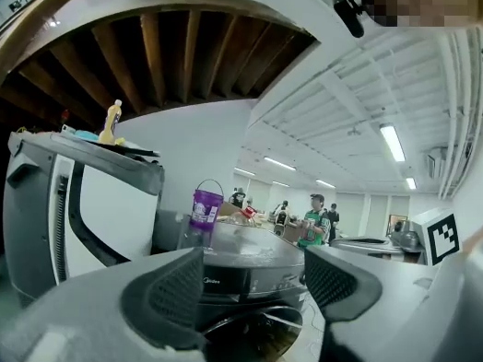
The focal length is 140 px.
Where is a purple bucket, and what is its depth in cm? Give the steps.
Location: (206, 203)
Edges: (193, 199), (218, 209)
Apparent span = √((218 - 193)² + (209 - 199)²) = 27 px
Real span ≈ 13.6 cm
Depth = focal length × real span / apparent span = 140 × 13.6 / 27 = 70.5 cm
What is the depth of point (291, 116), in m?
2.340
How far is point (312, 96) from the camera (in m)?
1.723
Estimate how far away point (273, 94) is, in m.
1.611
